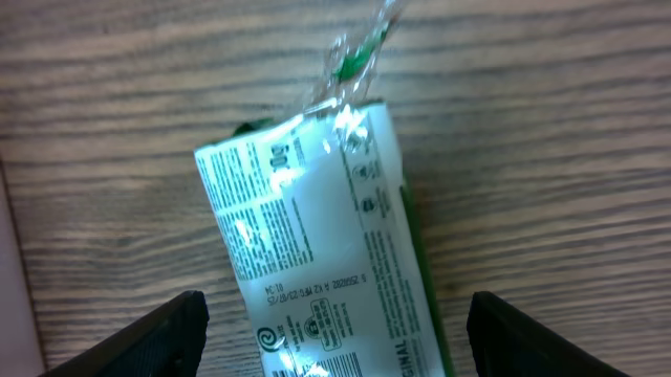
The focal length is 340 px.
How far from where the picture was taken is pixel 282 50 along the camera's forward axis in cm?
11.7

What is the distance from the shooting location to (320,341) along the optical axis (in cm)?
9.2

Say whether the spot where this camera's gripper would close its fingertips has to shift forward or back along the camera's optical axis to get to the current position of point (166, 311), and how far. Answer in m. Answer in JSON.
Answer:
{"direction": "back", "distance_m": 0.017}

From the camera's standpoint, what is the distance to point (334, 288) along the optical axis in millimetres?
91

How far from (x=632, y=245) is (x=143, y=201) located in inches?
6.89

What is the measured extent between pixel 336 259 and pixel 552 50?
101mm

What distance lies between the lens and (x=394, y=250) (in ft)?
0.293

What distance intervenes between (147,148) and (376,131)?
0.086 metres

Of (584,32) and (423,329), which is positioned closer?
(423,329)

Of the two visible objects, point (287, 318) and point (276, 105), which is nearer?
point (287, 318)

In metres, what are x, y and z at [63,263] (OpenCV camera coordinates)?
(-0.102, 0.029, 0.128)

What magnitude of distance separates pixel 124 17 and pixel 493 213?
5.79 inches

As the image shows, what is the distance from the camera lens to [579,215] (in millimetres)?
118

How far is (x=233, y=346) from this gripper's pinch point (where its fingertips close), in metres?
0.055

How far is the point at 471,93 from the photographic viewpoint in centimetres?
11.6

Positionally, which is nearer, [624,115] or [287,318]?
[287,318]

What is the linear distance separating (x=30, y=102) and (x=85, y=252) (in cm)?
5.8

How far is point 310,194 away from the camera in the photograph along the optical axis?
0.292ft

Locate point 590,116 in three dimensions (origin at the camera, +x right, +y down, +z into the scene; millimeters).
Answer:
(88, -24, 115)

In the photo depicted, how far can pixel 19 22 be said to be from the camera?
0.395 ft

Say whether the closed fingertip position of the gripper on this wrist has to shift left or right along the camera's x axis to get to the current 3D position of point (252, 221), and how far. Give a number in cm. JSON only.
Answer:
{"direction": "left", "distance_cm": 2.1}

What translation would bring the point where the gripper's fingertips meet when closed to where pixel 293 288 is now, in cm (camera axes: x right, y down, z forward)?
(-1.0, -0.8, -0.3)

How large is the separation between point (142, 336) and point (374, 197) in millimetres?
60

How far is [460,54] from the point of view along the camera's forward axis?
115mm

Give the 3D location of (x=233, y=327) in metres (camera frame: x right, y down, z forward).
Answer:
(-0.037, 0.052, 0.127)
